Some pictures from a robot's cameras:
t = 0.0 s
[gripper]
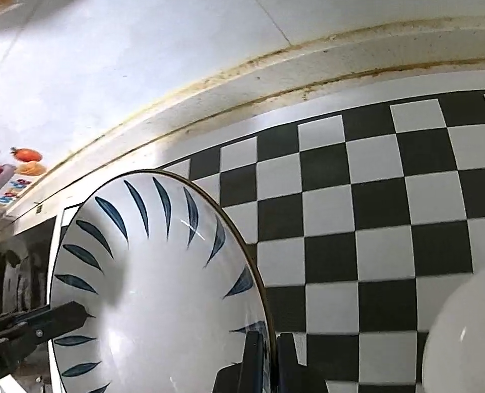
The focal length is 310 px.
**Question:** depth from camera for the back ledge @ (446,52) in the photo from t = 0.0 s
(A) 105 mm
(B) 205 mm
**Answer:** B

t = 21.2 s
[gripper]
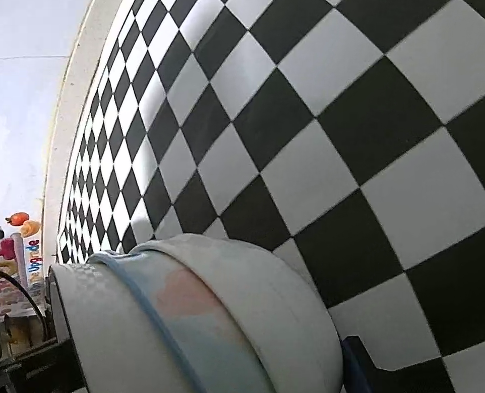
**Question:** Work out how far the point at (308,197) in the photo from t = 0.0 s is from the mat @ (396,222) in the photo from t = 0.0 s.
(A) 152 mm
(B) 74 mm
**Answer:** B

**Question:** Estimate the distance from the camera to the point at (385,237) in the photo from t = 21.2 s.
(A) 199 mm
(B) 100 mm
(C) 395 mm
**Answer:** B

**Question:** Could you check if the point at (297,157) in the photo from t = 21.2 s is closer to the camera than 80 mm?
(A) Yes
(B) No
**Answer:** B

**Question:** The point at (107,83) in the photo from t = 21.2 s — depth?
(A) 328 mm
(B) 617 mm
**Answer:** A

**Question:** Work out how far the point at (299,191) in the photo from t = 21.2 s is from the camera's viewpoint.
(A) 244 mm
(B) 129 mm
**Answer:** B

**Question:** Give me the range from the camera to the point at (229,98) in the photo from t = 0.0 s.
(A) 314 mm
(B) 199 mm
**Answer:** A

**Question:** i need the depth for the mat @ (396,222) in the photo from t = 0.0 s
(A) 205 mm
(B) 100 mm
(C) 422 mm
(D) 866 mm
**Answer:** A

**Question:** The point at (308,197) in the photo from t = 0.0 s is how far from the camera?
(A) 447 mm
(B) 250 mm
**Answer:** B

